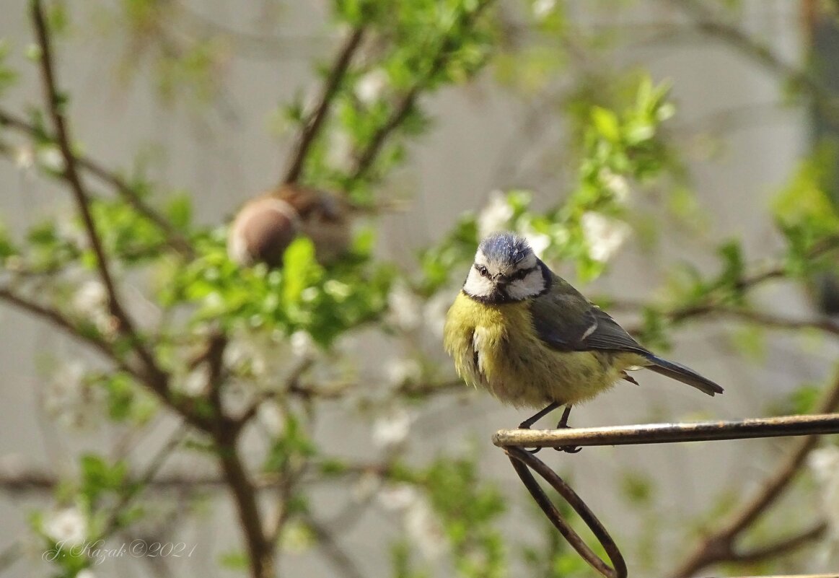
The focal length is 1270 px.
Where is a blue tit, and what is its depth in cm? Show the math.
Location: (539, 335)
Endpoints: (457, 298), (721, 391)
Apparent span = sqrt((721 - 457)^2 + (391 - 298)^2) = 280 px
True span ≈ 10.0 cm
Depth = focal length * true span / apparent span = 1270 * 10.0 / 280 = 45.4 cm
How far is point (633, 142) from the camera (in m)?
0.532
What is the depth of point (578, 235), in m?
0.519
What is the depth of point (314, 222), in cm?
53.9
